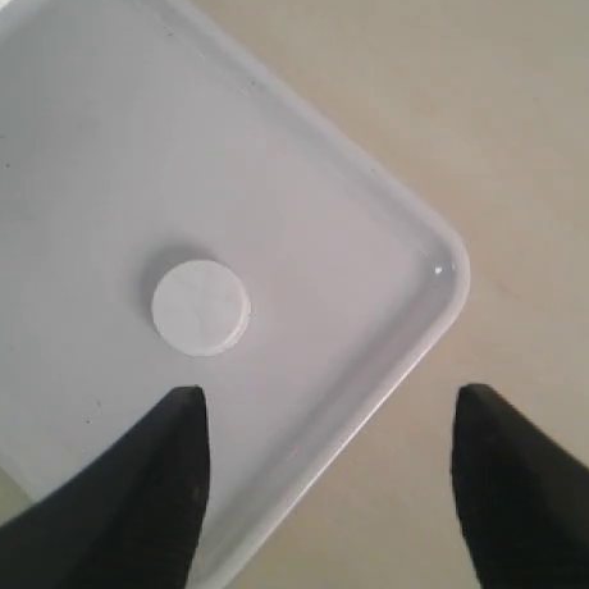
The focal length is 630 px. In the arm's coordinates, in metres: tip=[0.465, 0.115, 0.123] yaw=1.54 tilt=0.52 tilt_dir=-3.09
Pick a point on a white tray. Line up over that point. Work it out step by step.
White tray: at (104, 144)
Going straight down, the gripper lands at: (337, 393)
Offset right in the picture ≈ -0.108 m
Offset up in the picture ≈ 0.110 m
Picture right, in the arm's axes = (cos(yaw), sin(yaw)) = (cos(1.54), sin(1.54)) = (0.031, 1.000)
Picture up, in the arm's axes = (-sin(yaw), cos(yaw)) = (-1.000, 0.031)
Move = offset right * picture right + offset up * picture up = -0.108 * (0.031, 1.000) + 0.110 * (-1.000, 0.031) = (-0.113, -0.105) m
New position = tip + move = (0.465, 0.115) + (-0.113, -0.105) = (0.352, 0.010) m
Length of the move = sqrt((-0.113)^2 + (-0.105)^2) = 0.154 m
Already lined up (within 0.02 m)? 0.154 >= 0.02, so no
